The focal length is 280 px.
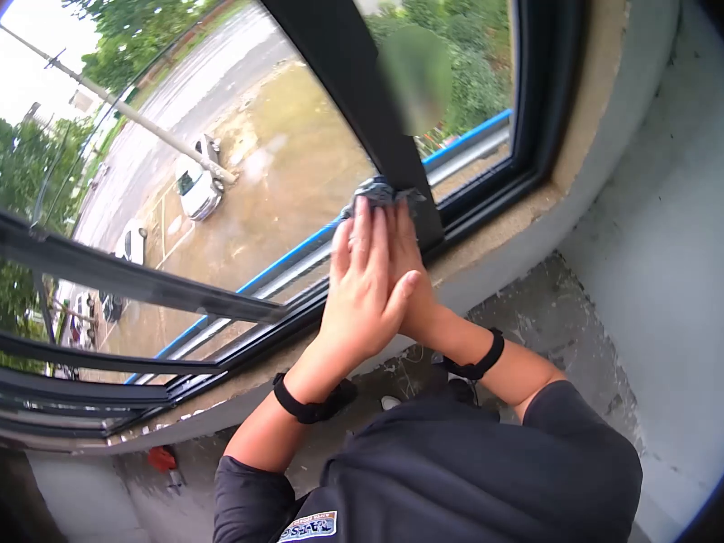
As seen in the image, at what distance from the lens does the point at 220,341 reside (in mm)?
720

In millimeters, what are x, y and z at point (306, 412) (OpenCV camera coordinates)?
(-63, 165, 291)

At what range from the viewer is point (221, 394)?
2.174ft

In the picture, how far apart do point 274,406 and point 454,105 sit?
18.756 ft

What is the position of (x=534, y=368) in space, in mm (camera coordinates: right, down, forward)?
(255, 146, 339)

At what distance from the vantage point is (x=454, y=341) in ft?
1.13

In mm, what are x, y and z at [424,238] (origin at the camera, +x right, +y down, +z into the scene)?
(113, -58, 492)

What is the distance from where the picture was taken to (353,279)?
0.992 feet

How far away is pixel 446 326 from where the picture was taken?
34.6 centimetres

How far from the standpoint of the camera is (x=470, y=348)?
1.136 ft

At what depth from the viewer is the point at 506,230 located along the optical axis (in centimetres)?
49.6

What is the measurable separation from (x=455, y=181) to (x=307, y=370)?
48.9 cm

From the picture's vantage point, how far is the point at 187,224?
823.0 cm

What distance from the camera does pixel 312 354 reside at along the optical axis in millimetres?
302

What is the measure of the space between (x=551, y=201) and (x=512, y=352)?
34.1cm
